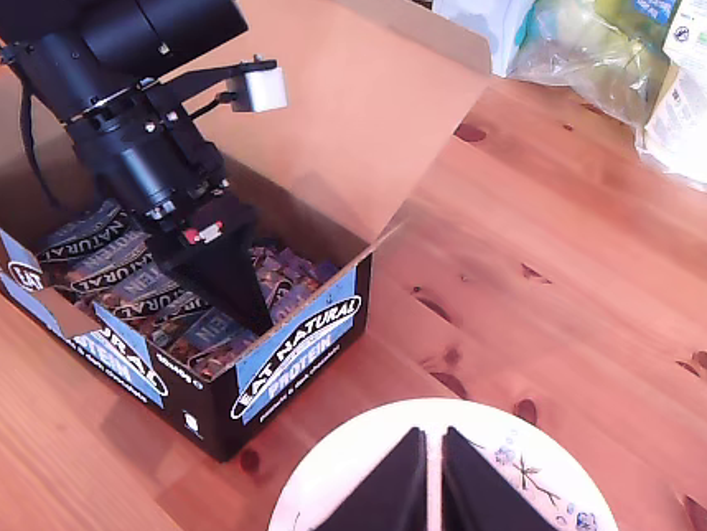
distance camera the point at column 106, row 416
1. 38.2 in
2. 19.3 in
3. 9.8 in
2
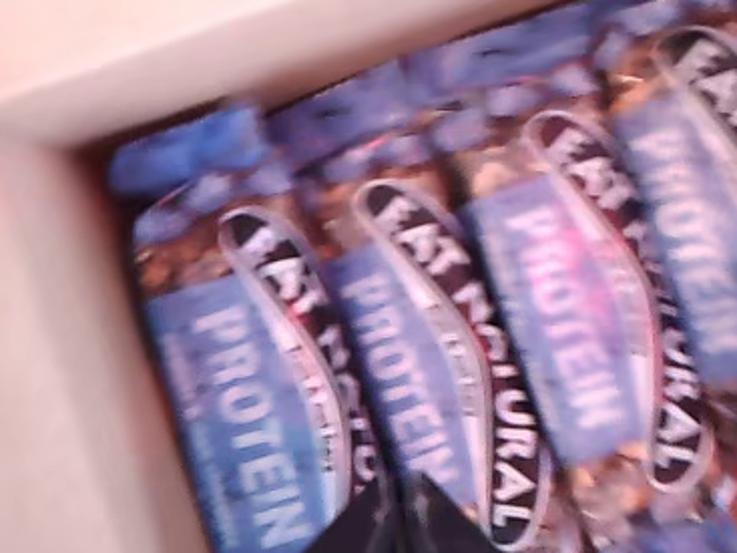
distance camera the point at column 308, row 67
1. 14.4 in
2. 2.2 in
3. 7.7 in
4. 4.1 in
3
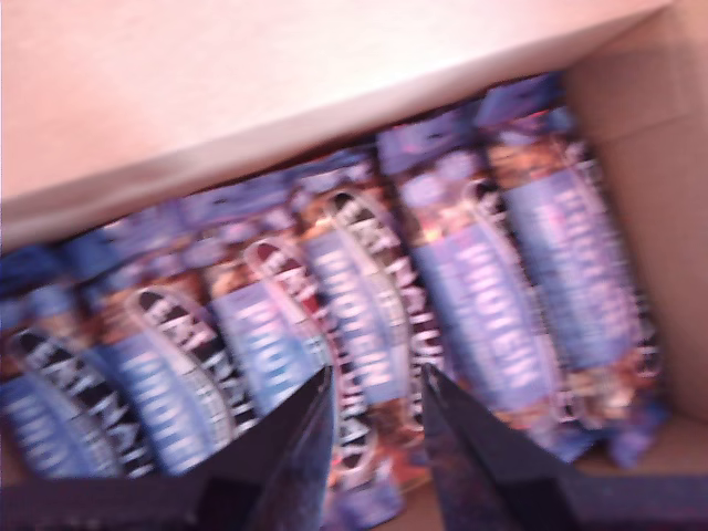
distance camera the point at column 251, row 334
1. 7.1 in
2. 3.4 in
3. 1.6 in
1
